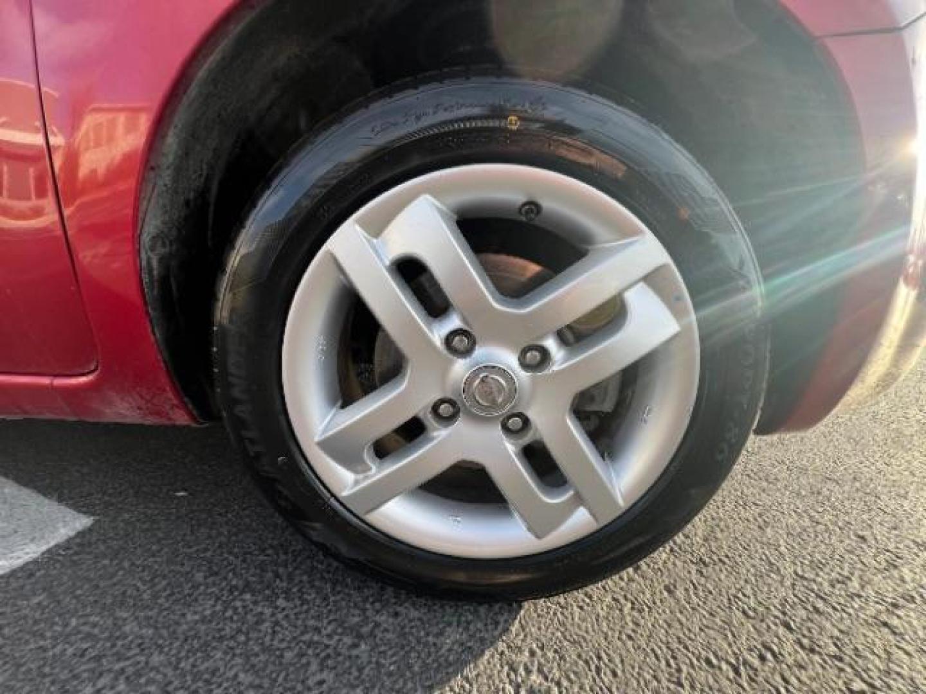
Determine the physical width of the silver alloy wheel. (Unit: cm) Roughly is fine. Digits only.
43

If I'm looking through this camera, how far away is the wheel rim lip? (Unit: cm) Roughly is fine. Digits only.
91

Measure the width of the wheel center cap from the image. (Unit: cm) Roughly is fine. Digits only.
6

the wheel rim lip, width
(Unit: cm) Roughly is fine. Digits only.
44

